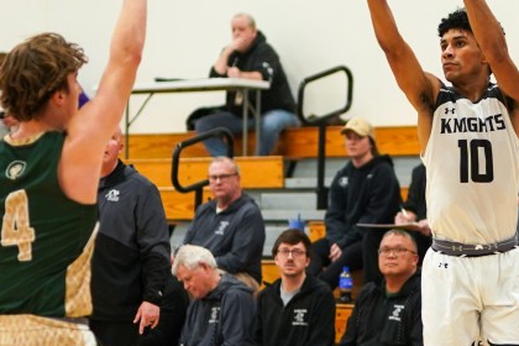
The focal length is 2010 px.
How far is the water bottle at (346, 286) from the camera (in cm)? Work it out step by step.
Edge pixels: (345, 266), (345, 302)
True size: about 29.0 cm
Apparent size = 302 - 266 = 36 px
Depth = focal length * true size / apparent size = 2010 * 29.0 / 36 = 1619.2 cm
